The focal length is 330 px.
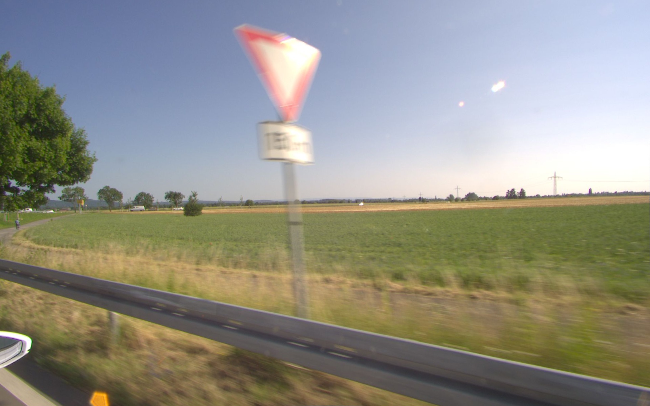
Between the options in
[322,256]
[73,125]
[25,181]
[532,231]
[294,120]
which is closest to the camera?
[294,120]

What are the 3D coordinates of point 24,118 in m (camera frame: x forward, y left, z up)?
(15.77, 14.27, 4.14)

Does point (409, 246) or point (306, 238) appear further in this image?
point (306, 238)

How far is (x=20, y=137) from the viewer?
47.2 ft

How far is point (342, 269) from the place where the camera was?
12065 millimetres

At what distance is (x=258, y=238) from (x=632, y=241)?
69.0 feet

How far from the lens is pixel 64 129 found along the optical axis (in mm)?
17370

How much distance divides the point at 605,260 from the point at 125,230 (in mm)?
41171

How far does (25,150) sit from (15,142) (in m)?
1.97

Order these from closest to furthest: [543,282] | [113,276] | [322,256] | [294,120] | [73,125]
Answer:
[294,120], [113,276], [543,282], [322,256], [73,125]

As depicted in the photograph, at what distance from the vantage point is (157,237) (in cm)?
2830

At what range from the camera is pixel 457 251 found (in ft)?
48.8

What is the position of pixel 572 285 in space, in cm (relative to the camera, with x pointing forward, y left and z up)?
(827, -616, -183)

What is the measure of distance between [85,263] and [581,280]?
12.2 meters

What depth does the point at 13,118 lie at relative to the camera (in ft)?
49.3

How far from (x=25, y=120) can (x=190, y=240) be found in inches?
493

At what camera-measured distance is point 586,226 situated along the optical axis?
23.9m

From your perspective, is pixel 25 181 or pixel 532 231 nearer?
pixel 25 181

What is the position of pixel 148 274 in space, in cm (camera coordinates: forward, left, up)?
(641, 342, -121)

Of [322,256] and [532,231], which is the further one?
[532,231]

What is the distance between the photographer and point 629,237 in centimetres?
1649

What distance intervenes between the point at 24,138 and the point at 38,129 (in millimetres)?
2742

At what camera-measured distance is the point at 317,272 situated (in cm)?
1204
